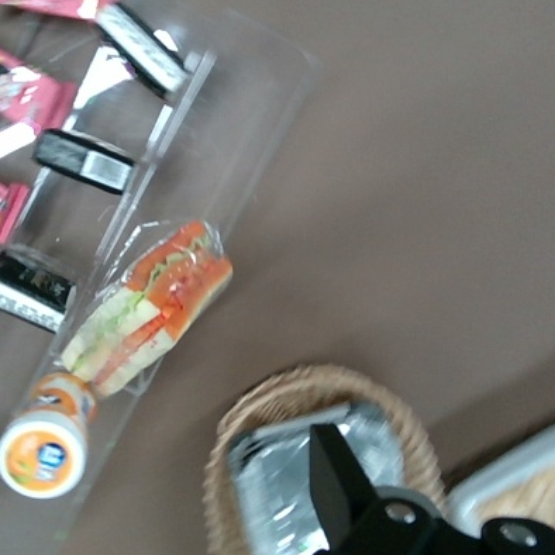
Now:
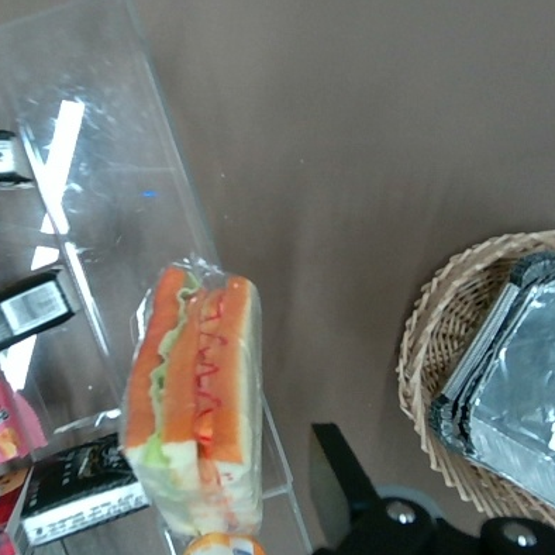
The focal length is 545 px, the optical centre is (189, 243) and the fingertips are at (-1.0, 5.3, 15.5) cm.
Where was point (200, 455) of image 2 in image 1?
[152, 321]
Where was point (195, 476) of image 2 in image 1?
[133, 330]
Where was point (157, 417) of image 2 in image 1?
[148, 285]
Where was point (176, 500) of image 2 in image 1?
[104, 335]
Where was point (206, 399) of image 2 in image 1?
[175, 300]
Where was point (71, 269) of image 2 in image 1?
[144, 171]
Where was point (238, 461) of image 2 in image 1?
[170, 339]
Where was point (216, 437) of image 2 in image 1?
[170, 319]
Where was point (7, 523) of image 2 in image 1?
out of view
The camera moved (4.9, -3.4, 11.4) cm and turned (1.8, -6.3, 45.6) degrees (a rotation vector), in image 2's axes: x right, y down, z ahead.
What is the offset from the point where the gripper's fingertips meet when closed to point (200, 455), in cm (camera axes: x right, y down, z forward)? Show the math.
In image 1: (152, 321)
Lens distortion: small
Corrected for the turn = (152, 321) rotated by (-1.8, 6.3, -45.6) degrees = (280, 318)
Shift in y = 318 − 455 = -137 px
Pixels from centre = 318 − 243 = 75 px
Depth = (focal length × move down − pixels from centre × move ahead) ÷ shift = (545 × (-3.4) − 75 × 11.4) ÷ (-137) = (-1853 − 855) ÷ (-137) = -2708 ÷ (-137) = 19.8 cm
Right of the camera = (x − centre x) × depth ÷ focal length = (200 − 189) × 19.8 ÷ 545 = 0.4 cm
Down from the camera = (y − centre y) × depth ÷ focal length = (455 − 243) × 19.8 ÷ 545 = 7.7 cm
Offset = (right, down, depth) − fingertips = (0.4, 7.7, 19.8) − (-1.0, 5.3, 15.5) = (1.4, 2.4, 4.3) cm
Would the fingertips close on that exact spot? no
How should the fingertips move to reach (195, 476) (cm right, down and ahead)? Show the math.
In image 1: (133, 330)
Lens distortion: small
Corrected for the turn = (133, 330) rotated by (-1.8, 6.3, -45.6) degrees = (273, 337)
Shift in y = 337 − 476 = -139 px
Pixels from centre = 337 − 243 = 94 px
Depth = (focal length × move down − pixels from centre × move ahead) ÷ shift = (545 × (-3.4) − 94 × 11.4) ÷ (-139) = (-1853 − 1071.6) ÷ (-139) = -2924.6 ÷ (-139) = 21.0 cm
Right of the camera = (x − centre x) × depth ÷ focal length = (195 − 189) × 21.0 ÷ 545 = 0.2 cm
Down from the camera = (y − centre y) × depth ÷ focal length = (476 − 243) × 21.0 ÷ 545 = 9.0 cm
Offset = (right, down, depth) − fingertips = (0.2, 9.0, 21.0) − (-1.0, 5.3, 15.5) = (1.2, 3.7, 5.5) cm
Would the fingertips close on that exact spot? no
